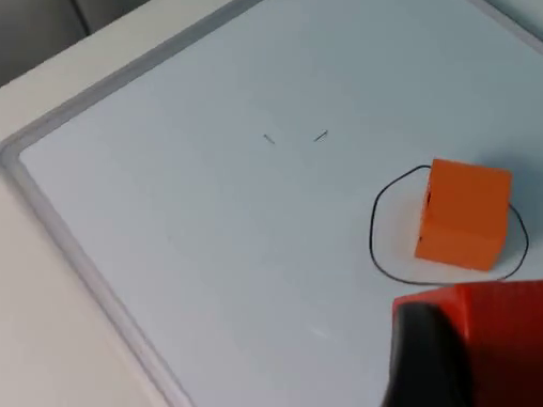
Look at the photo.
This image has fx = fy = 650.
Input: Width across the orange cube, please. (in metres) Leave out the unit.
Output: 0.051
Input: How far off is the orange cube from whoever took this picture? (in metres) Leave out the unit.
Output: 0.396
Input: Estimate the distance from the camera to the whiteboard. (in metres) Leave out the unit.
Output: 0.477
